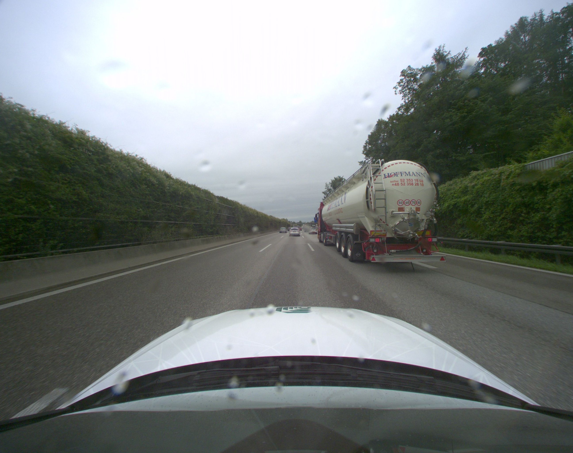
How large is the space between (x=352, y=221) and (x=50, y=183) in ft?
34.4

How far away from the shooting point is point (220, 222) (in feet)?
66.9

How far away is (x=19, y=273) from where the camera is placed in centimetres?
505

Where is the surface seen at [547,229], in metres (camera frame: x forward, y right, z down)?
(9.47, 11.35, 0.17)

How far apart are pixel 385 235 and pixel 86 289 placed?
27.0ft

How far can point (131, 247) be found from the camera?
338 inches

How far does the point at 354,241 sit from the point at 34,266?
9534mm

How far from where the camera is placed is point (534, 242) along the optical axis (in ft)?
32.0

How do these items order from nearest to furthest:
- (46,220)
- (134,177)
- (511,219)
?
(46,220), (134,177), (511,219)

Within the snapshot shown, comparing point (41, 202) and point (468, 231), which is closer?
point (41, 202)

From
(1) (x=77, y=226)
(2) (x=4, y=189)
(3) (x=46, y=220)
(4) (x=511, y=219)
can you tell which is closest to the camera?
(2) (x=4, y=189)

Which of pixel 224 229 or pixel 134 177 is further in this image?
pixel 224 229

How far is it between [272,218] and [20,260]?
55599 millimetres

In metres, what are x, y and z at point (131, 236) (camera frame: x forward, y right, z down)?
(9.75, -7.22, 0.51)

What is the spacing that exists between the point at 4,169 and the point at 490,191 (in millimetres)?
18573

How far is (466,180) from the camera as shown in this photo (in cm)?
1343

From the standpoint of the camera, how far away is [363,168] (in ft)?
25.0

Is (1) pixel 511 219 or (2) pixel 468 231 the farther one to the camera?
(2) pixel 468 231

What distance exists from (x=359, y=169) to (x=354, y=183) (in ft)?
4.28

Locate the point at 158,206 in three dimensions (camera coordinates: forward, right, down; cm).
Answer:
(1183, -730, -101)

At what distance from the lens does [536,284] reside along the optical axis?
5.58 meters

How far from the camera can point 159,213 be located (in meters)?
11.7

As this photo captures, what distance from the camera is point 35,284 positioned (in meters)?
5.25
